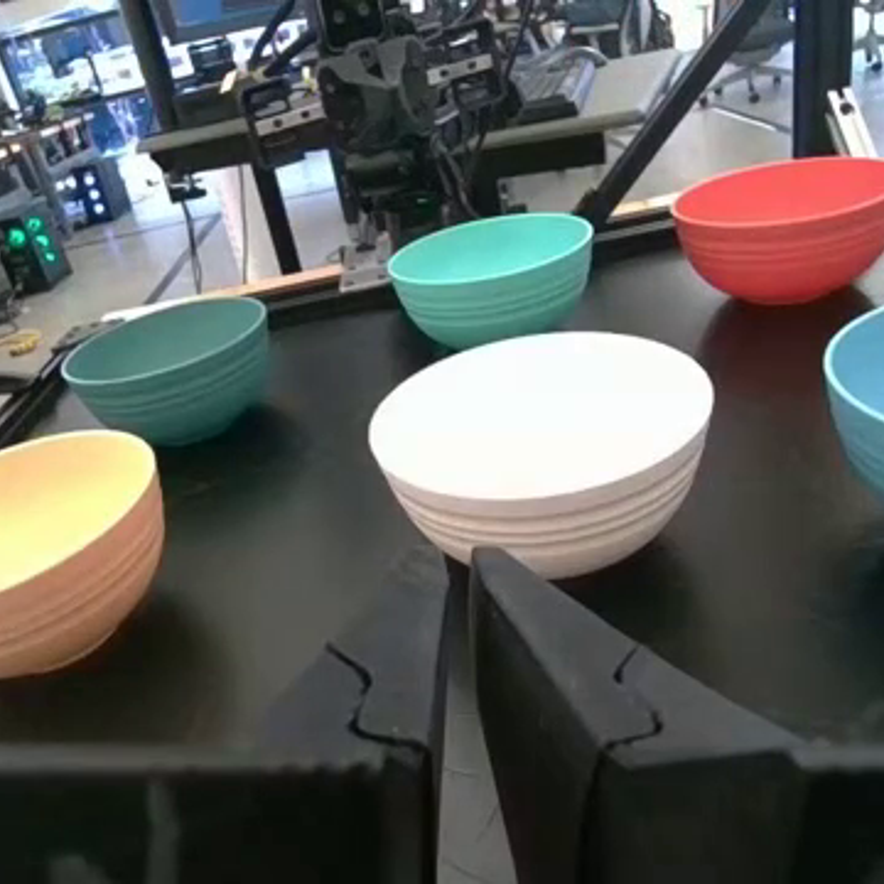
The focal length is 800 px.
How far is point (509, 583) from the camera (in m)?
0.09
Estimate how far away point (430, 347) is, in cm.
63.6
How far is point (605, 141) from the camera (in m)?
1.05
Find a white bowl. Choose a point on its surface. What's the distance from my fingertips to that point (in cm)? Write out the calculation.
Where the fingertips would meet: pixel (458, 588), depth ≈ 11.0 cm
White bowl: pixel (546, 443), depth ≈ 40.9 cm
Forward = object depth − fingertip depth = 40.9 − 11.0 = 29.9 cm
Right of the fingertips ≈ 7.3 cm
Down from the fingertips ≈ -2.2 cm
Distance = √(forward² + right² + down²) = √(29.9² + 7.3² + (-2.2)²) = 30.9 cm
